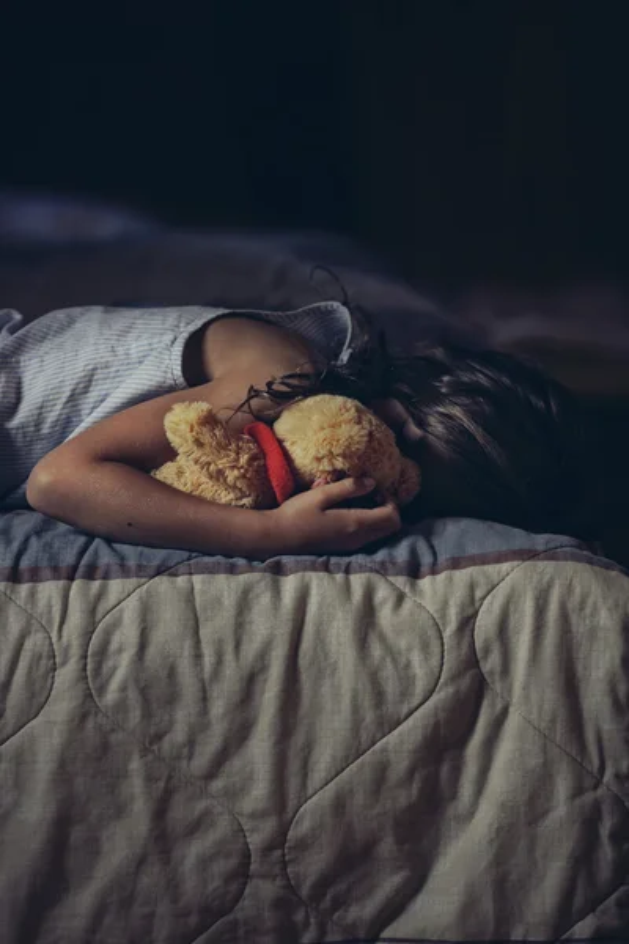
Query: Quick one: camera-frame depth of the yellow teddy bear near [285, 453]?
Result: 116.6 cm
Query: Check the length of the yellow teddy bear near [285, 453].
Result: 21.0 cm
